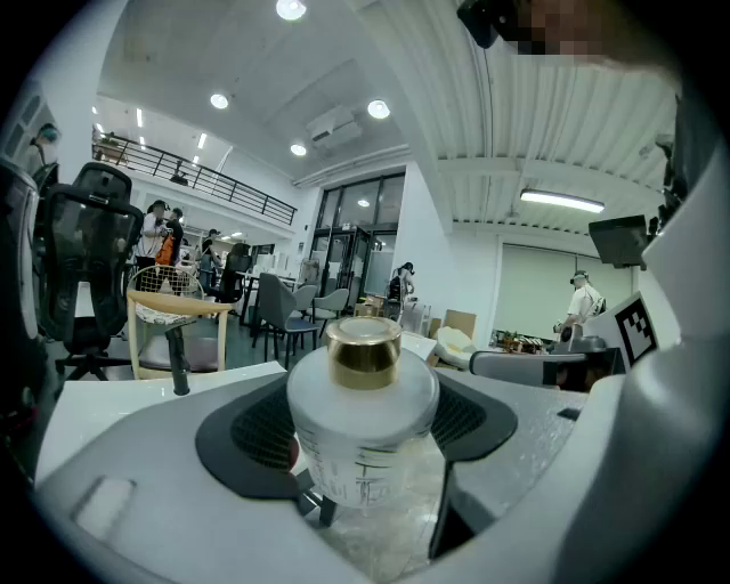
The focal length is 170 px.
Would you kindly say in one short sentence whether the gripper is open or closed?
The gripper is partly open, with its jaws around the bottle.
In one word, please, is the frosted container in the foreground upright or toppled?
Upright
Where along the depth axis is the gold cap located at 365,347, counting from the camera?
0.2 feet.
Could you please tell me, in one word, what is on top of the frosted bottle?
Cap
